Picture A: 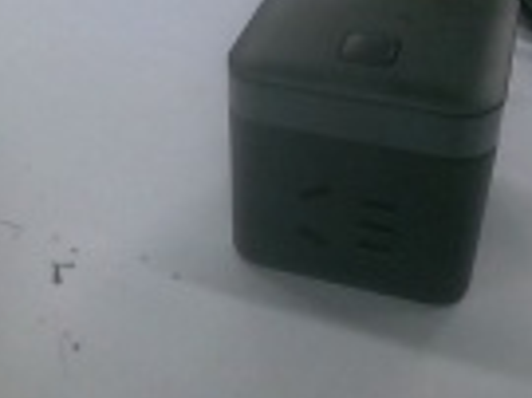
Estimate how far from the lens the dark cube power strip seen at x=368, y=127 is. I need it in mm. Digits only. 178
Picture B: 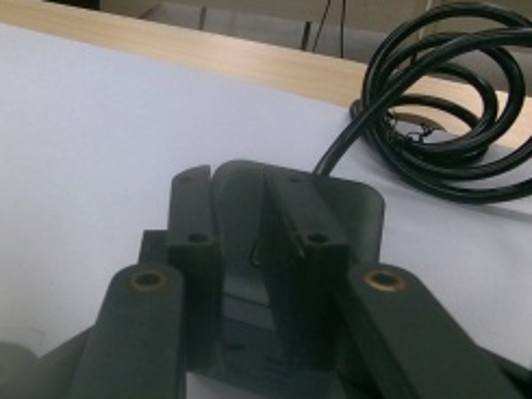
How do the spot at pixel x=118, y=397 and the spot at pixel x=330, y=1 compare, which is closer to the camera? spot at pixel x=118, y=397
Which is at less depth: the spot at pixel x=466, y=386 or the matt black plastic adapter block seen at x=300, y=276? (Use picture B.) spot at pixel x=466, y=386
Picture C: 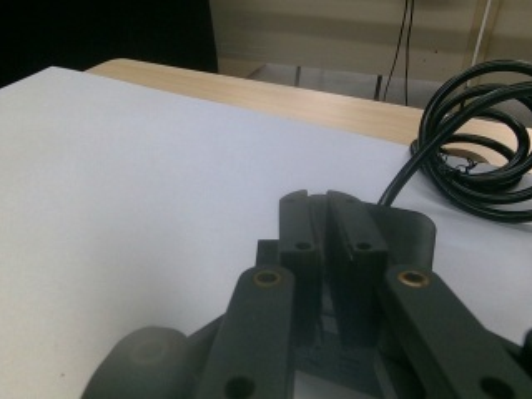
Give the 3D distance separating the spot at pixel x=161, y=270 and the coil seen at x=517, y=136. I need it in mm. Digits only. 246
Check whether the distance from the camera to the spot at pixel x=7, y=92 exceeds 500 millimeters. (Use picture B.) no
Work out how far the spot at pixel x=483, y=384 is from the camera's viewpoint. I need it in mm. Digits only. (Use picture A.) 189
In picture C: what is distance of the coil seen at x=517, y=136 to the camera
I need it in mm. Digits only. 232
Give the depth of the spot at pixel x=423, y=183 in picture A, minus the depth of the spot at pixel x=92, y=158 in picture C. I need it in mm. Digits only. -141
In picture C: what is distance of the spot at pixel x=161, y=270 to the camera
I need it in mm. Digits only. 219
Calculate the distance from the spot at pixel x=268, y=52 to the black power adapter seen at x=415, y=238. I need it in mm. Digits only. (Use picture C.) 1543
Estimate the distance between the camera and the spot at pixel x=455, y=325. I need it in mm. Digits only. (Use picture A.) 202
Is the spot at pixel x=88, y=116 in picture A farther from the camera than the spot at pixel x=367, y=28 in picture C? no
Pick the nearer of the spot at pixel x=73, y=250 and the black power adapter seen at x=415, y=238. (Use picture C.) black power adapter seen at x=415, y=238
